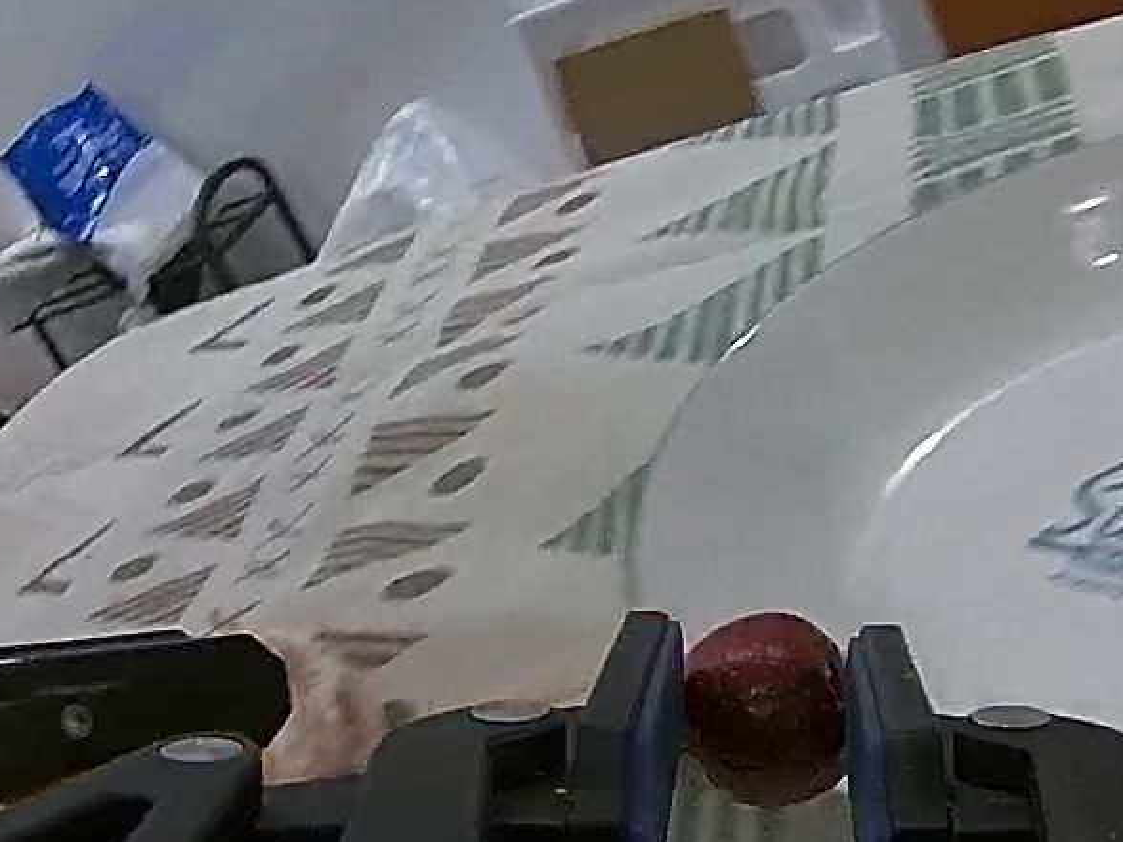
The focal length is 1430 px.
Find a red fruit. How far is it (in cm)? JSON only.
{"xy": [768, 703], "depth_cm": 12.9}
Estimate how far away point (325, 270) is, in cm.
62.0
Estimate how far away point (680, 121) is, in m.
1.816
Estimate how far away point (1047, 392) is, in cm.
32.0
